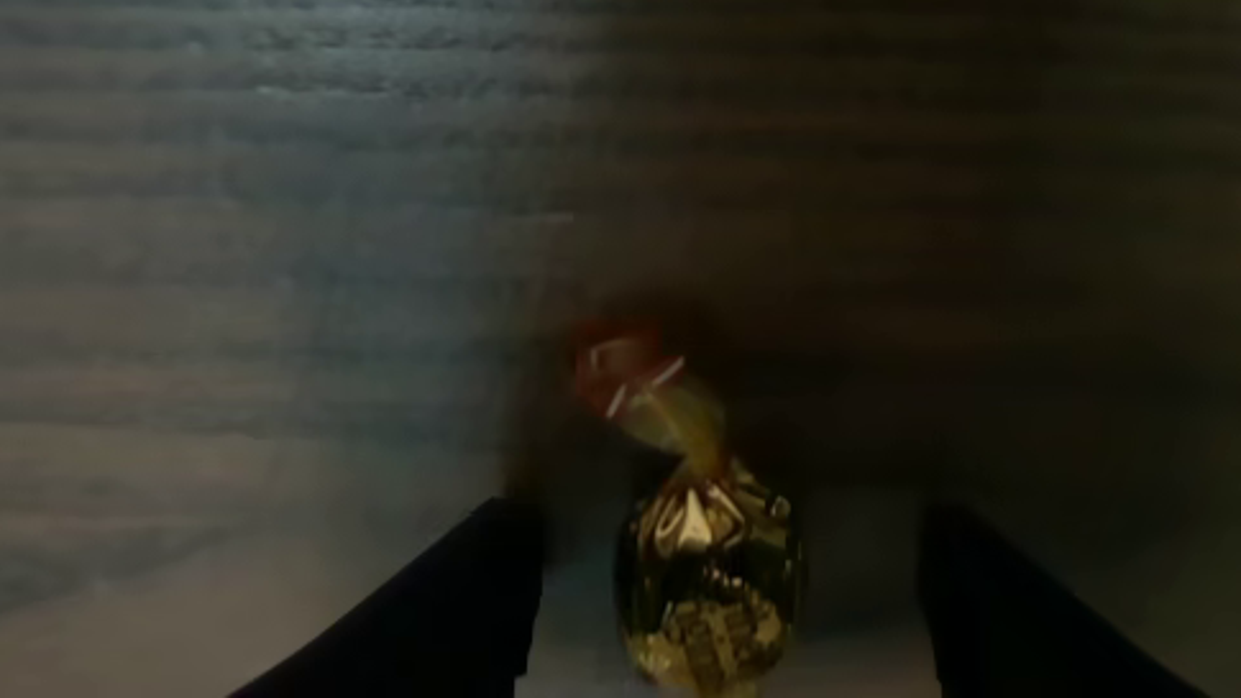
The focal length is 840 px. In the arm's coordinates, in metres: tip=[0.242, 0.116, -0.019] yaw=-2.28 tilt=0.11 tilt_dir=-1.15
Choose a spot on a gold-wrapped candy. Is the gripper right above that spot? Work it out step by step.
Gold-wrapped candy: at (710, 561)
Going straight down, the gripper lands at: (742, 502)
Error right in the picture ≈ -0.004 m
Error up in the picture ≈ 0.006 m (measured in the arm's xy plane; from this camera angle, the point appears below the landing spot)
Picture right, in the arm's axes = (cos(yaw), sin(yaw)) = (cos(-2.28), sin(-2.28)) = (-0.651, -0.759)
Picture up, in the arm's axes = (-sin(yaw), cos(yaw)) = (0.759, -0.651)
Move = error right × picture right + error up × picture up = -0.004 × (-0.651, -0.759) + 0.006 × (0.759, -0.651) = (0.007, -0.001) m
Goal = tip + move = (0.242, 0.116) + (0.007, -0.001) = (0.249, 0.115) m
Distance to move = √(0.007² + (-0.001)²) = 0.007 m
Lined up (within 0.02 m)? 0.007 < 0.02, so yes
